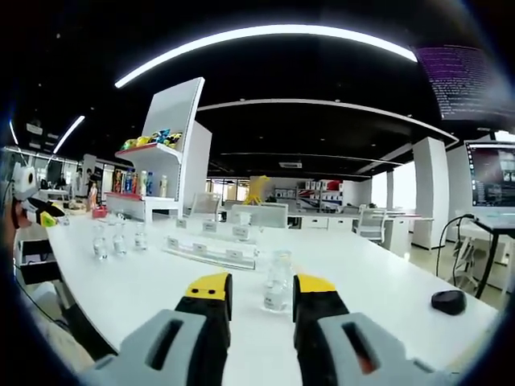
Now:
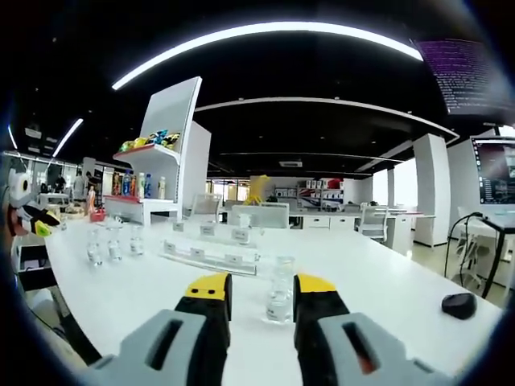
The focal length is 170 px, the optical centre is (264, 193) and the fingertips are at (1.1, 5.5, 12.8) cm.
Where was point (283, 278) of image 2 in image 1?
[280, 268]
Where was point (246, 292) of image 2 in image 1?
[246, 284]
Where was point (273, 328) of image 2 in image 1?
[270, 316]
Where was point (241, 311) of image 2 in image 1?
[240, 301]
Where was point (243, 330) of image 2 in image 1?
[243, 319]
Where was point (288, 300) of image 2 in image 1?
[284, 290]
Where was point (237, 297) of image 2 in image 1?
[237, 289]
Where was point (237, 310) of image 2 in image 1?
[238, 300]
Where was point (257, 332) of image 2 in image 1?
[256, 320]
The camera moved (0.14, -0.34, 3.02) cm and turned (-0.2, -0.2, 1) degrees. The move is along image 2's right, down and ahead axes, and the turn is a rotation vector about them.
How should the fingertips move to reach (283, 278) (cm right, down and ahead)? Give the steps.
In image 1: (280, 268)
Lens distortion: too large to triangulate
Depth by eye ≈ 24.3 cm
Right of the camera ≈ 3.1 cm
Down from the camera ≈ 13.3 cm
Offset = (right, down, depth) - fingertips = (3.1, 13.3, 24.3) - (1.1, 5.5, 12.8) = (2.0, 7.8, 11.5) cm
Between the fingers? no
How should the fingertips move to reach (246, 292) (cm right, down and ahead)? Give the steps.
In image 1: (246, 284)
Lens distortion: too large to triangulate
Depth by eye ≈ 32.1 cm
Right of the camera ≈ -3.9 cm
Down from the camera ≈ 21.4 cm
Offset = (right, down, depth) - fingertips = (-3.9, 21.4, 32.1) - (1.1, 5.5, 12.8) = (-5.0, 15.9, 19.3) cm
Between the fingers? no
